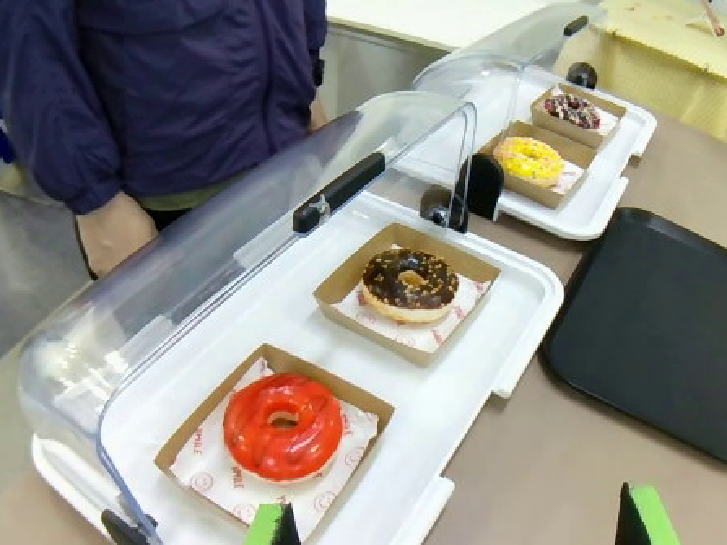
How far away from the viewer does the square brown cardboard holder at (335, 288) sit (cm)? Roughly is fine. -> 56
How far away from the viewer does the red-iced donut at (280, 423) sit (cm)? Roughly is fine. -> 44
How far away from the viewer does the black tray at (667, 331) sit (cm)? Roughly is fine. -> 60
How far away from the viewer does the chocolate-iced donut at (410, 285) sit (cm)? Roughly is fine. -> 56
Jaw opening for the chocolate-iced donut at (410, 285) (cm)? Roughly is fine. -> 9
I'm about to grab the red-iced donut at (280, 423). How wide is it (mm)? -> 90
